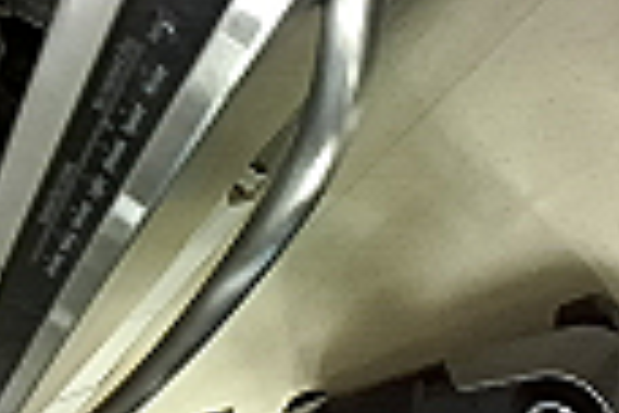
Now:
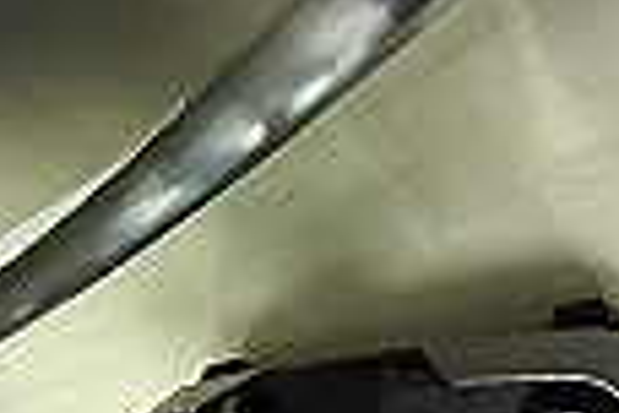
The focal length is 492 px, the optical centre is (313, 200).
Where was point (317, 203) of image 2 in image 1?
[353, 245]
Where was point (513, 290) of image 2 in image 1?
[528, 296]
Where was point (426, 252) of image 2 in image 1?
[450, 273]
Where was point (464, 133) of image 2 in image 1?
[459, 166]
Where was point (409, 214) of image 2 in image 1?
[429, 243]
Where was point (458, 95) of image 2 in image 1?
[448, 135]
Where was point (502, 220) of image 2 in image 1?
[506, 236]
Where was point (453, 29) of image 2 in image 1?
[431, 81]
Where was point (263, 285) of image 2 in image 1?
[323, 321]
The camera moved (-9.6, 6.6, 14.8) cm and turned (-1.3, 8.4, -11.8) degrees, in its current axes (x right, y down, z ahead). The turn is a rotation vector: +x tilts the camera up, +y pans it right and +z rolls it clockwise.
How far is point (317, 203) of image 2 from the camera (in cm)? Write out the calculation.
In image 1: (353, 245)
Lens distortion: small
With the camera's turn undone = (353, 245) rotated by (1.3, -8.4, 11.8) degrees = (272, 234)
Shift in x = 272 - 317 = -45 px
Pixels from centre = 272 - 313 = -41 px
Depth = (focal length * move right - pixels from centre * move ahead) / shift = (492 * (-9.6) - (-41) * 14.8) / (-45) = (-4723.2 - (-606.8)) / (-45) = -4116.4 / (-45) = 91.5 cm
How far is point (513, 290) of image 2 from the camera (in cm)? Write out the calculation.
In image 1: (528, 296)
Lens distortion: small
With the camera's turn undone = (528, 296) rotated by (1.3, -8.4, 11.8) degrees = (425, 313)
Shift in x = 425 - 513 = -88 px
Pixels from centre = 425 - 313 = 112 px
Depth = (focal length * move right - pixels from centre * move ahead) / shift = (492 * (-9.6) - 112 * 14.8) / (-88) = (-4723.2 - 1657.6) / (-88) = -6380.8 / (-88) = 72.5 cm
